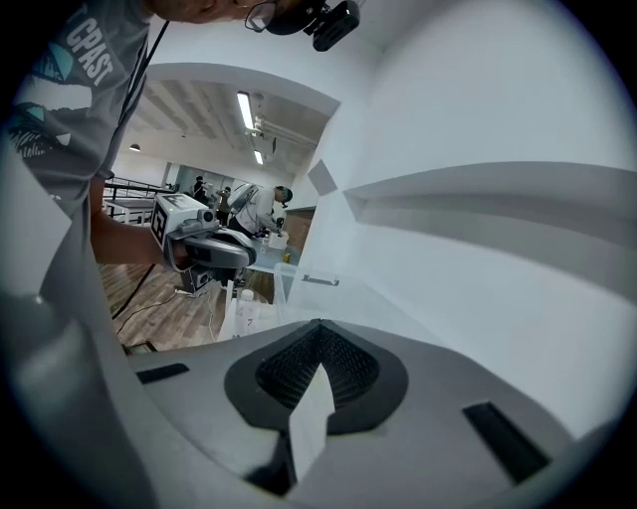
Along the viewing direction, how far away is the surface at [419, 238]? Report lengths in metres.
~0.445 m.
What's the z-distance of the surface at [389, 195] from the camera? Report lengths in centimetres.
~56.2 cm.
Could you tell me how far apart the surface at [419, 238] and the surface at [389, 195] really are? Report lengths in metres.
~0.225 m.
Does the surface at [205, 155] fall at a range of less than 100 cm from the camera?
No.
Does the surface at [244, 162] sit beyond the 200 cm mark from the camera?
Yes.
